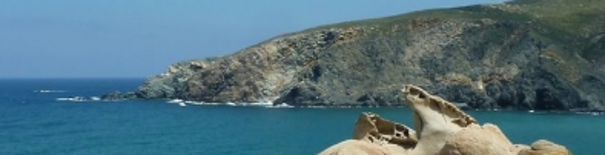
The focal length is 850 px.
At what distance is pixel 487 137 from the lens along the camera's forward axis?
84.1 feet

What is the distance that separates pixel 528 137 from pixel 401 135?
172 ft

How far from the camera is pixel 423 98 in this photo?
3057 centimetres

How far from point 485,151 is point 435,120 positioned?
4412 millimetres

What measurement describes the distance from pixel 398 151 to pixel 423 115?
3649 mm

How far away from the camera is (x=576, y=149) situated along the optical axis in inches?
2735

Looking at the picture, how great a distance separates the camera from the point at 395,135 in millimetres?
31688

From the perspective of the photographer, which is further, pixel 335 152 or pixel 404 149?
pixel 404 149

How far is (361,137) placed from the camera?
105 ft

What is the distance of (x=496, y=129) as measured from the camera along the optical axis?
89.7 ft

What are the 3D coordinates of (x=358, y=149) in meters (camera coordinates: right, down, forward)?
(1.59, 2.05, 24.41)

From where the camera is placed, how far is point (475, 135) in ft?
83.2

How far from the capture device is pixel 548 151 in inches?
1081

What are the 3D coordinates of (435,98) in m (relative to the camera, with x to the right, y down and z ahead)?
(4.65, 0.76, 30.32)

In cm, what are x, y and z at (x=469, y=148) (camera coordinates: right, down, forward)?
(486, 206, 2529)

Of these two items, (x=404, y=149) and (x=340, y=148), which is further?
(x=404, y=149)

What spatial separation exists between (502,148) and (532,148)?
255cm

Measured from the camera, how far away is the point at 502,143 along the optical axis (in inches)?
1041

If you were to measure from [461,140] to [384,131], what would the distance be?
732 centimetres

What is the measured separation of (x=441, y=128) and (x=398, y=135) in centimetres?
297
